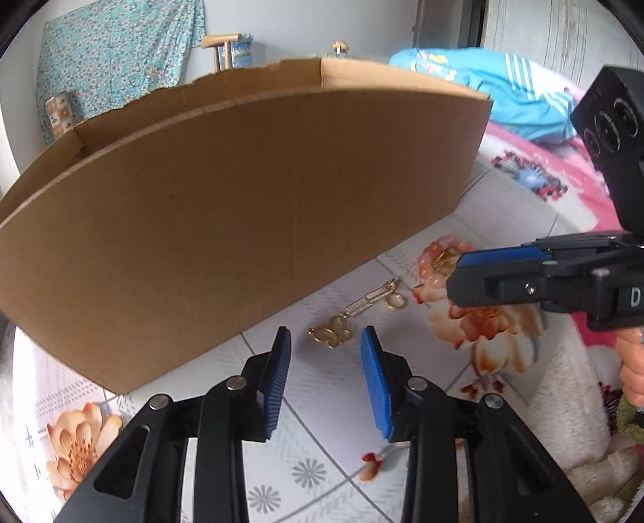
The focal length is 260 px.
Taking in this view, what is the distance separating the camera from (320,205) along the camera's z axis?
0.353ft

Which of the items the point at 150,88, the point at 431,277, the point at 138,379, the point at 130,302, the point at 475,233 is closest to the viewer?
the point at 130,302

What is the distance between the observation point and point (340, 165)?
9.8 cm

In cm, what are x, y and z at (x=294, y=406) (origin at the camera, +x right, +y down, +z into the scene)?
(-1.4, 7.0, 11.1)

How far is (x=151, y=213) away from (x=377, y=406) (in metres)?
0.096

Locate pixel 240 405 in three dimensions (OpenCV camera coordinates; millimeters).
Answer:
(-26, 45, 70)

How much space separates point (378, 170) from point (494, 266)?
69 millimetres

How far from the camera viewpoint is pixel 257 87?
8.91 inches

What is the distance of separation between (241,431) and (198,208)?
70mm

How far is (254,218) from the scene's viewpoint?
0.297ft

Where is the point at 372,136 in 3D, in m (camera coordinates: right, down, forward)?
(0.020, -0.051, 0.096)

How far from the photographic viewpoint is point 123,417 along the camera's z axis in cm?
9.3

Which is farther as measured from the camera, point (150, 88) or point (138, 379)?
point (150, 88)

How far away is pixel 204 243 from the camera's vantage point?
0.275ft

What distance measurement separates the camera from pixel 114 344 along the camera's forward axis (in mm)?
81

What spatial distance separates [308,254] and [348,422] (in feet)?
0.278

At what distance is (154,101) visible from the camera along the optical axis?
17.0 cm

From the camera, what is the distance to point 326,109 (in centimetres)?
7.5

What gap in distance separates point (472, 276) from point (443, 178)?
85 millimetres

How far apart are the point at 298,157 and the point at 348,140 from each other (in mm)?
22

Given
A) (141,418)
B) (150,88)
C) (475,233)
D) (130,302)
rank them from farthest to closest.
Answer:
(150,88), (475,233), (130,302), (141,418)

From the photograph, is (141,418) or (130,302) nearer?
(141,418)

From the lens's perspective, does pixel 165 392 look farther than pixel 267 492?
Yes
